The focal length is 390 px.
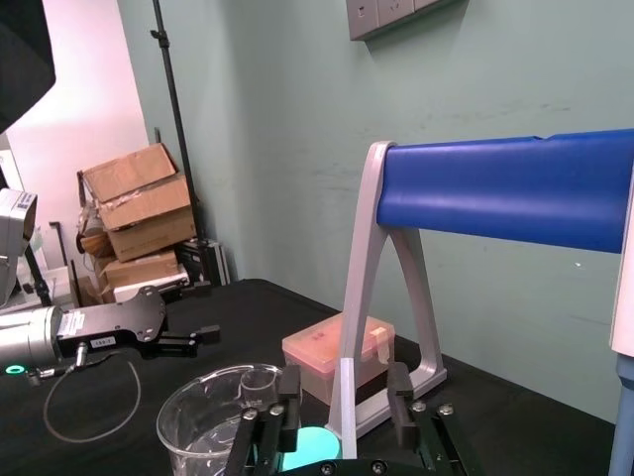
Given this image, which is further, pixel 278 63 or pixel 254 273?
pixel 254 273

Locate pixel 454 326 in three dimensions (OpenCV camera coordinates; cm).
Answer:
(27.8, 17.2, 81.1)

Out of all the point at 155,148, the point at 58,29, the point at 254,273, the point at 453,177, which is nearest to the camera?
the point at 453,177

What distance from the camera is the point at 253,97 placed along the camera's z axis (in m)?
1.256

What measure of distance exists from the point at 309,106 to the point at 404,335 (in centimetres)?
63.6

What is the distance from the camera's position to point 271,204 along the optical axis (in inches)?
52.23

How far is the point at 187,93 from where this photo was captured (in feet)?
5.589

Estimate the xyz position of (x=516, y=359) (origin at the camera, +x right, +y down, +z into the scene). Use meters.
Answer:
(0.359, 0.212, 0.712)

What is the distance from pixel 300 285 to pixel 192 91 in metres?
0.982

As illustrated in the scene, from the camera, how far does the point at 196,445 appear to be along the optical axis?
0.927 feet

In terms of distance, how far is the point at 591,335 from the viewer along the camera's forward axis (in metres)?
0.597

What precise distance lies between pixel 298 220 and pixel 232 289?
0.437m

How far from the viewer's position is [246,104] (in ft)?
4.276

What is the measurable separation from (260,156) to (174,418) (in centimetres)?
112.9

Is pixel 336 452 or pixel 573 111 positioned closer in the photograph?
pixel 336 452

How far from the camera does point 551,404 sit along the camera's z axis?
1.287 feet

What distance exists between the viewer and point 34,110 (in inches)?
82.72

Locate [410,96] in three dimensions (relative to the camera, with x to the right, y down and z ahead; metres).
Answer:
(0.178, -0.293, 0.771)

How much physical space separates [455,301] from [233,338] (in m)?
0.451

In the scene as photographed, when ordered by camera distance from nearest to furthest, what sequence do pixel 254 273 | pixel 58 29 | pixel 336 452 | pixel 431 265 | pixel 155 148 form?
1. pixel 336 452
2. pixel 431 265
3. pixel 254 273
4. pixel 155 148
5. pixel 58 29

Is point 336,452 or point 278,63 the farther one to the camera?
point 278,63

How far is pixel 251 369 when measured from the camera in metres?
0.303

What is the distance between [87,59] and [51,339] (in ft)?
7.890
